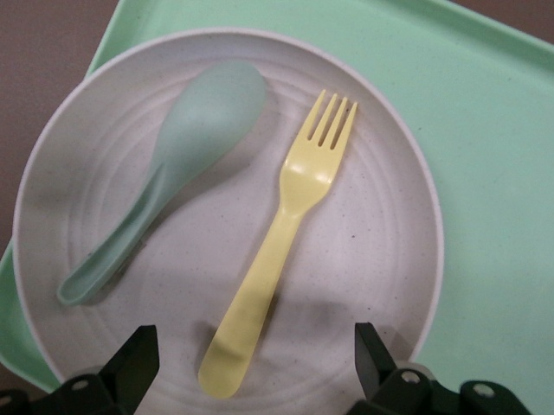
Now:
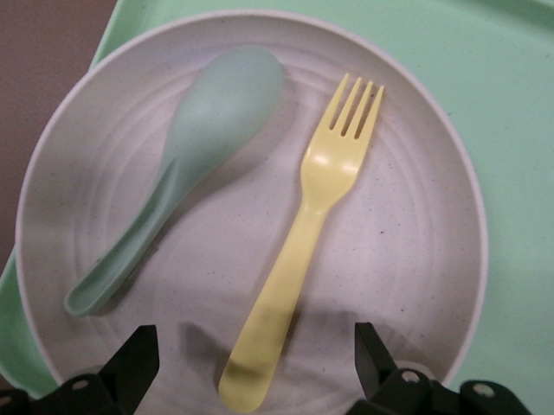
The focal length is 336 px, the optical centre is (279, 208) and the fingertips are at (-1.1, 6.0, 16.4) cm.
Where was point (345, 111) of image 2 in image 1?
[322, 123]
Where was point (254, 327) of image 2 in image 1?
[232, 321]
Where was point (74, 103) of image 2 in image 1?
[71, 107]
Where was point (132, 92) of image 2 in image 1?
[125, 98]
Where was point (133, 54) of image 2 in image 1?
[127, 64]
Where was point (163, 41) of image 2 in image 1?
[155, 53]
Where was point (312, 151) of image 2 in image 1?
[290, 159]
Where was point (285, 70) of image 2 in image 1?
[268, 83]
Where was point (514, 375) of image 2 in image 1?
[468, 370]
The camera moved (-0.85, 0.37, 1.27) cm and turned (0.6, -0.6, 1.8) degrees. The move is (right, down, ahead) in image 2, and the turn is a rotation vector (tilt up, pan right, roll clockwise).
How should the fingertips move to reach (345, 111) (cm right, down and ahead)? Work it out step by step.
Same point in image 1: (322, 123)
Lens distortion: small
With the camera's turn undone = (322, 123) rotated by (-0.6, 0.6, -1.8) degrees = (323, 125)
Disparity in x = 323 - 345 = -22 px
Pixels from centre = 323 - 279 = 44 px
Depth = (focal length × move right - pixels from centre × move ahead) / disparity = (336 × (-0.85) - 44 × 1.27) / (-22) = (-285.6 - 55.88) / (-22) = -341.48 / (-22) = 15.5 cm
Right of the camera = (x - centre x) × depth / focal length = (345 - 279) × 15.5 / 336 = 3.0 cm
Down from the camera = (y - centre y) × depth / focal length = (111 - 208) × 15.5 / 336 = -4.5 cm
Offset = (right, down, depth) - fingertips = (3.0, -4.5, 15.5) - (-1.1, 6.0, 16.4) = (4.1, -10.5, -0.9) cm
Between the fingers? no
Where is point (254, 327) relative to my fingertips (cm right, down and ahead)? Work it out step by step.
Same point in image 1: (232, 321)
Lens distortion: small
With the camera's turn undone = (232, 321) rotated by (-0.6, 0.6, -1.8) degrees = (239, 326)
Disparity in x = 239 - 254 = -15 px
Pixels from centre = 239 - 279 = -40 px
Depth = (focal length × move right - pixels from centre × move ahead) / disparity = (336 × (-0.85) - (-40) × 1.27) / (-15) = (-285.6 - (-50.8)) / (-15) = -234.8 / (-15) = 15.7 cm
Right of the camera = (x - centre x) × depth / focal length = (254 - 279) × 15.7 / 336 = -1.2 cm
Down from the camera = (y - centre y) × depth / focal length = (327 - 208) × 15.7 / 336 = 5.6 cm
Offset = (right, down, depth) - fingertips = (-1.2, 5.6, 15.7) - (-1.1, 6.0, 16.4) = (-0.1, -0.4, -0.7) cm
Between the fingers? yes
